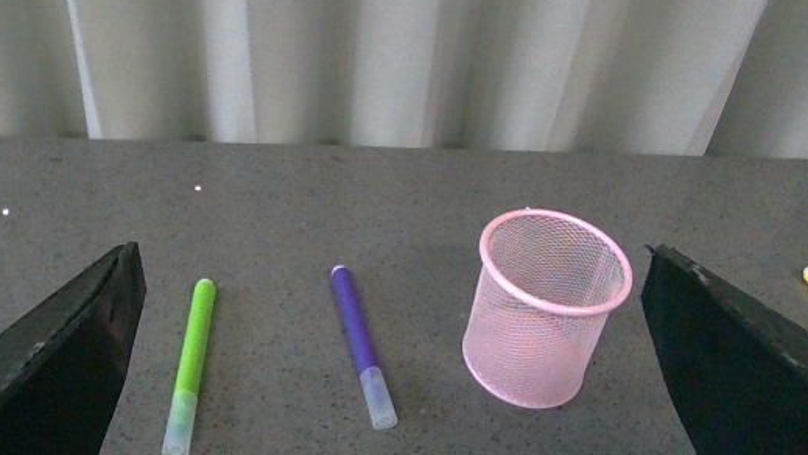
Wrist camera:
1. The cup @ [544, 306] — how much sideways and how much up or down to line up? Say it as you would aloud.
Right: eleven centimetres, down: eighteen centimetres.
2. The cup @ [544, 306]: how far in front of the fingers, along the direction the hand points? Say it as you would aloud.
Seventeen centimetres.
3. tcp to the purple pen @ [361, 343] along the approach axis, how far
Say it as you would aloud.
Twenty-two centimetres.
